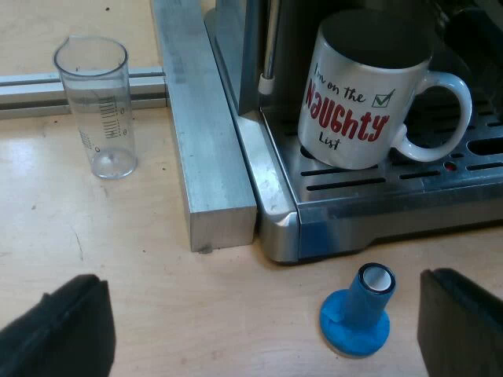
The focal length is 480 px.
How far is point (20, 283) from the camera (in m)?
0.358
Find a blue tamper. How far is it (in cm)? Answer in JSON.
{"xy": [354, 317], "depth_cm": 32.8}
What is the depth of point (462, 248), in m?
0.416
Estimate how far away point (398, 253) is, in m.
0.406
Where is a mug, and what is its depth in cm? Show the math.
Pixel: (371, 59)
Opposite edges: (307, 77), (471, 113)
Apparent size = √((471 − 307)² + (113 − 77)²) = 168 px
Real size ≈ 11.9 cm
Depth = focal length × real size / apparent size = 480 × 11.9 / 168 = 34.0 cm
